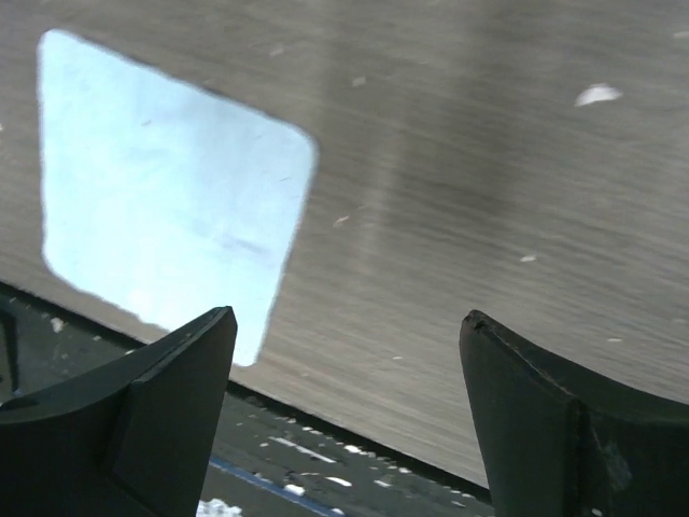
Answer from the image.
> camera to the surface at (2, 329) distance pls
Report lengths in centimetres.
29.8
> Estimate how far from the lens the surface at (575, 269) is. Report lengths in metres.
0.178
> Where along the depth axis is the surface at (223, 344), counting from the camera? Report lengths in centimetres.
14.1
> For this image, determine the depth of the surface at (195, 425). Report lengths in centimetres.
11.5
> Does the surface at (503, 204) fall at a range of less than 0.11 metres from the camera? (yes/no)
no
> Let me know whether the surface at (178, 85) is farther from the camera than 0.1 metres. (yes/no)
yes
